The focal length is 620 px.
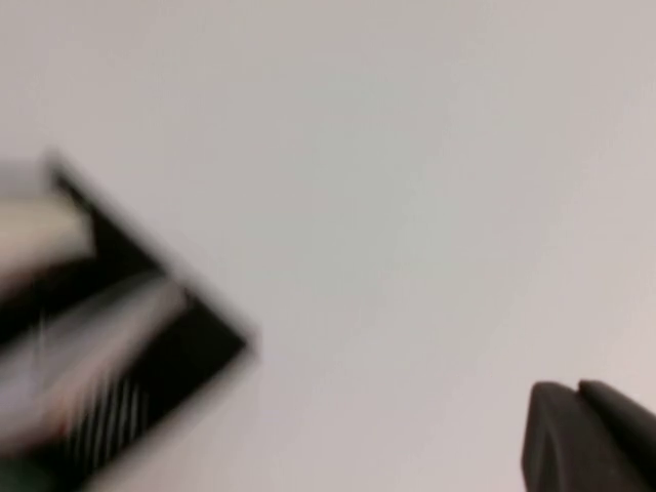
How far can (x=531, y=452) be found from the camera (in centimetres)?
11.3

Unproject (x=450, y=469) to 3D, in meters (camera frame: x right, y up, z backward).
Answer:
(0.112, -0.187, -0.536)

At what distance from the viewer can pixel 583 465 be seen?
0.08 m

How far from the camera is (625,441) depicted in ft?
0.29

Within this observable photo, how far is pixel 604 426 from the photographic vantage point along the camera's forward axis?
9.3 cm

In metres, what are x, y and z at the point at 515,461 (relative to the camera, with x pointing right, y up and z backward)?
(0.167, -0.179, -0.533)

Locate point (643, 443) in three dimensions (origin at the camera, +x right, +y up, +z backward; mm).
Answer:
(46, -27, -88)

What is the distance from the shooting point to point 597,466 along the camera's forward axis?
0.08 meters

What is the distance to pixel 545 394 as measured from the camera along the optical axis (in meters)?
0.11

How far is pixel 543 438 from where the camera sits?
103mm

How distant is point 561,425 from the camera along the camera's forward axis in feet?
0.31

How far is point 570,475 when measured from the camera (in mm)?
80

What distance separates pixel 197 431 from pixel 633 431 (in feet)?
1.62
